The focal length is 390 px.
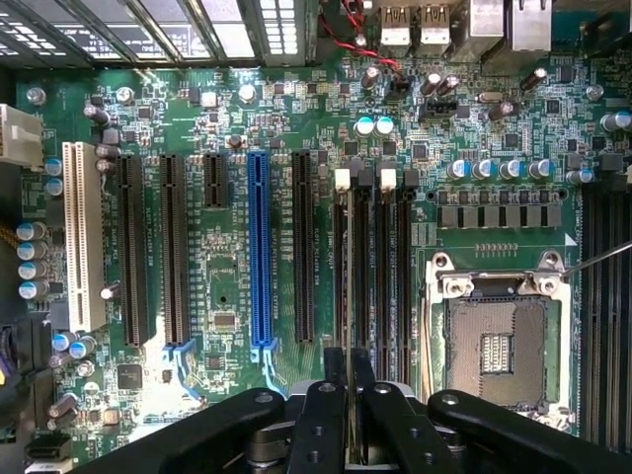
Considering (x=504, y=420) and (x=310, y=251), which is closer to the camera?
(x=504, y=420)

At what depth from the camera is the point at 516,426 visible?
88 millimetres

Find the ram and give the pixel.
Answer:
[348,297]

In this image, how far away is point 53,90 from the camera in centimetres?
18.5

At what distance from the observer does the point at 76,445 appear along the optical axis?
0.192 metres

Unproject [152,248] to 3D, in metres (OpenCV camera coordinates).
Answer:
(-0.079, 0.003, 0.189)

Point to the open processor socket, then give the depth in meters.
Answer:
(494,346), 0.193 meters

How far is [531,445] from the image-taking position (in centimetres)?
8.1

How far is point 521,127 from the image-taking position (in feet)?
0.626

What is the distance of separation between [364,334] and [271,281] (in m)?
0.053

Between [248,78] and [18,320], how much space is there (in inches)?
6.05

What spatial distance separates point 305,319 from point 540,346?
11.9cm

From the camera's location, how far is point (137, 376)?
0.628ft

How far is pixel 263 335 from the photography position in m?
0.184

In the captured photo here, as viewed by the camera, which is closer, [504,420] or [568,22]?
[504,420]

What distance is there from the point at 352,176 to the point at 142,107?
0.106 meters

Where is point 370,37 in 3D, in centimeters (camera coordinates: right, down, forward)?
(2.6, -9.7, 18.4)

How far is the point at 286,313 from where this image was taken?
0.193 meters
